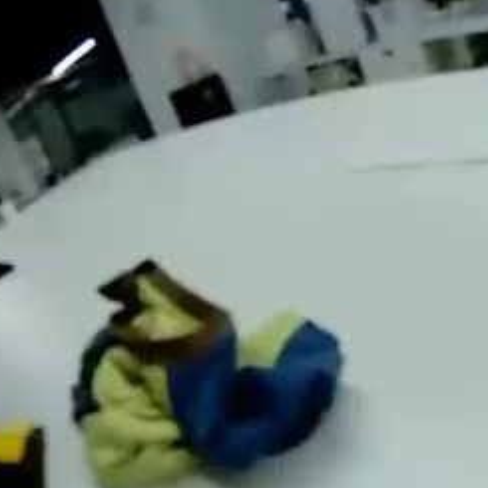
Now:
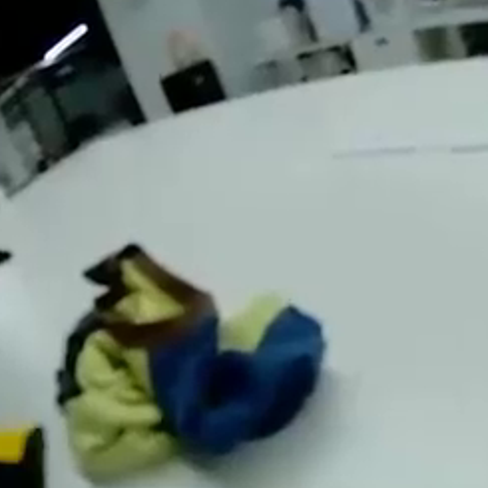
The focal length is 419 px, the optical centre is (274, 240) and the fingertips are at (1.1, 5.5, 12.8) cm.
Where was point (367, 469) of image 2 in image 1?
[384, 482]
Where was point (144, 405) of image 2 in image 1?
[162, 421]
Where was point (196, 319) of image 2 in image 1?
[213, 336]
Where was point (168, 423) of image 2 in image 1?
[186, 439]
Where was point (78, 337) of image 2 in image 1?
[94, 353]
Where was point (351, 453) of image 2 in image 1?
[366, 467]
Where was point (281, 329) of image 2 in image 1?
[298, 345]
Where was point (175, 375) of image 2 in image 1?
[193, 392]
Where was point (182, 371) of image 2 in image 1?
[200, 387]
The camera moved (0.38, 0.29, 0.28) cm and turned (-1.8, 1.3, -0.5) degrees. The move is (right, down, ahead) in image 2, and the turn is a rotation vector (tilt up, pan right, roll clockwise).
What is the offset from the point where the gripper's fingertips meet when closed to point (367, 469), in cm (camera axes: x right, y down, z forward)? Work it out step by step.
Same point in image 1: (384, 482)
Lens distortion: too large to triangulate
Depth by eye ≈ 19.2 cm
Right of the camera ≈ 4.9 cm
Down from the camera ≈ 12.0 cm
From the fingertips = (right, down, depth) - fingertips = (4.9, 12.0, 19.2) - (1.1, 5.5, 12.8) = (3.8, 6.5, 6.4) cm
If I closed now, would that point be between the fingertips? no
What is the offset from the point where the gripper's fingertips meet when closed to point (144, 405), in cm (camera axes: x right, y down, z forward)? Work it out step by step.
Same point in image 1: (162, 421)
Lens distortion: too large to triangulate
Depth by eye ≈ 24.7 cm
Right of the camera ≈ -8.4 cm
Down from the camera ≈ 10.7 cm
From the fingertips = (right, down, depth) - fingertips = (-8.4, 10.7, 24.7) - (1.1, 5.5, 12.8) = (-9.5, 5.2, 11.9) cm
If I closed now, would that point be between the fingertips? no
